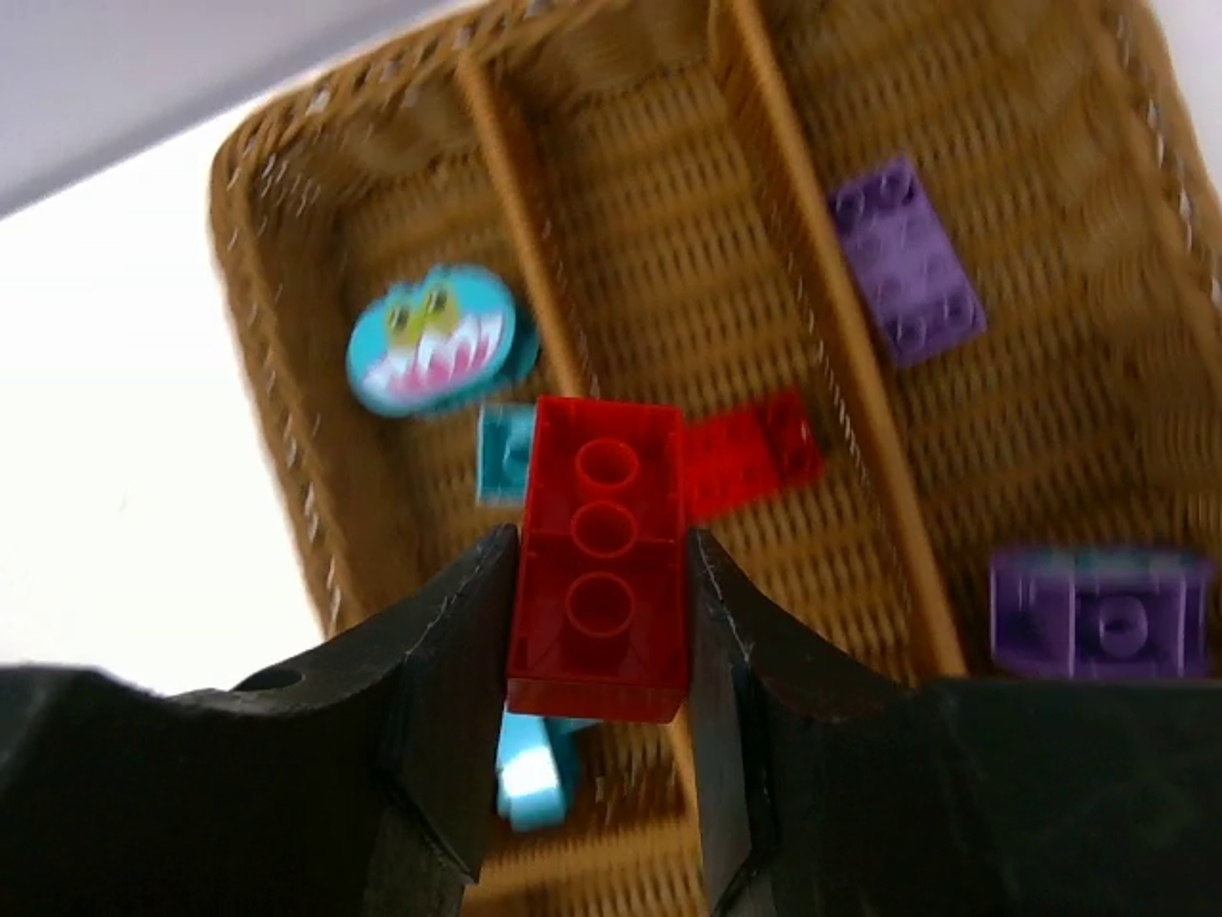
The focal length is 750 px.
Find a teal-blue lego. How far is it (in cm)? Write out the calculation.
Location: (506, 425)
Endpoints: (502, 505), (506, 406)
Span in pixels = sqrt((506 - 502)^2 + (505 - 406)^2) = 99 px
True span ≈ 3.5 cm
Distance from the camera = focal length * true span / span in pixels = 750 * 3.5 / 99 = 26.5 cm
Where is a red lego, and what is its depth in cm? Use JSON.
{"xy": [600, 612], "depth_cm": 13.4}
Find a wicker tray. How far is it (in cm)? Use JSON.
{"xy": [634, 157], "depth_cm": 27.6}
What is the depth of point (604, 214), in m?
0.278
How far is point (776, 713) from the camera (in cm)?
6.1
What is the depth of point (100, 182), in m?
0.320
